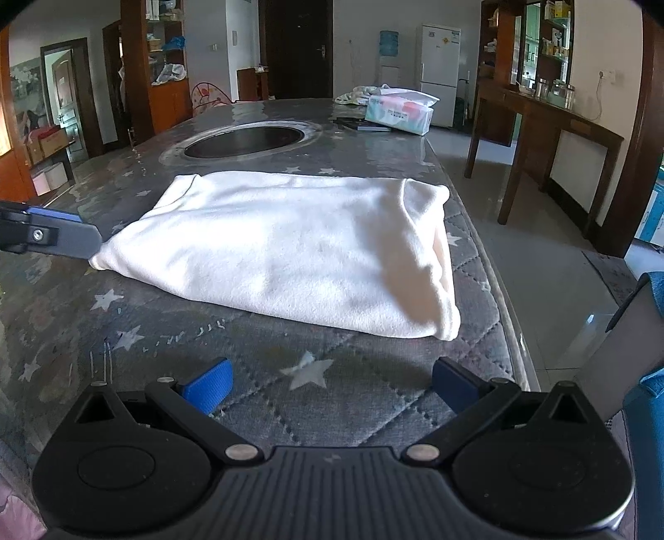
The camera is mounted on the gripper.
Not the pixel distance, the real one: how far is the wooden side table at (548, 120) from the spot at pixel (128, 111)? Straight-line distance, the wooden side table at (548, 120) to the spot at pixel (128, 111): 166.0 in.
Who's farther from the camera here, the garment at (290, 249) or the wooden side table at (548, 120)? Of the garment at (290, 249) and the wooden side table at (548, 120), the one with the larger depth is the wooden side table.
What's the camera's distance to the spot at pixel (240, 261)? Measured from the camera, the spot at pixel (240, 261) is 7.8 in away.
